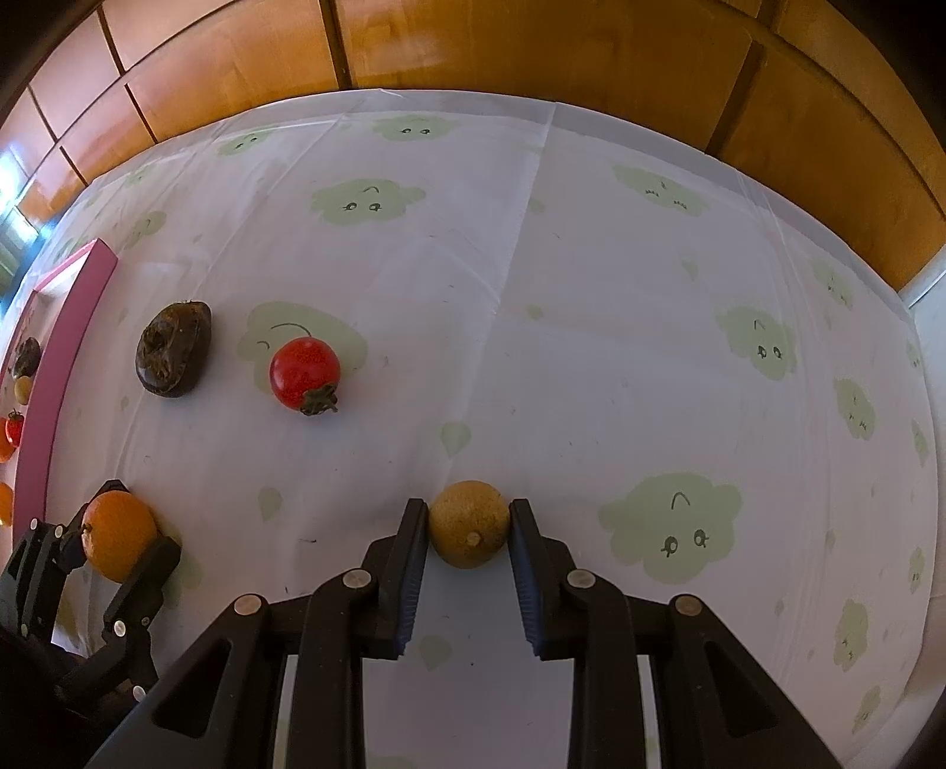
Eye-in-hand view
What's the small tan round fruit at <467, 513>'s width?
2.5 centimeters
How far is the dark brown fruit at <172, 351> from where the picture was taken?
12.1 centimeters
